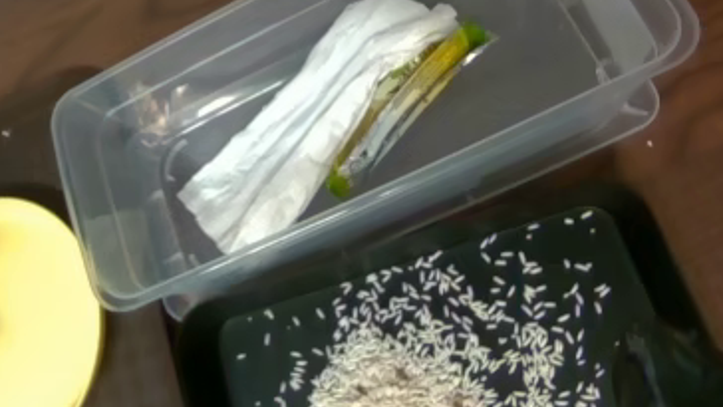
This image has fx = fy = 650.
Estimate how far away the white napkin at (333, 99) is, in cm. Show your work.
Real size ≈ 19.4 cm
Opposite edges: (211, 234), (419, 5)
Apparent size = √((419 - 211)² + (234 - 5)²) = 309 px
Depth = focal length · real size / apparent size = 650 · 19.4 / 309 = 40.8 cm
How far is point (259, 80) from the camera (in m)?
0.438
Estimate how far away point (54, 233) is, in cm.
46.4
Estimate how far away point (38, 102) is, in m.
0.504
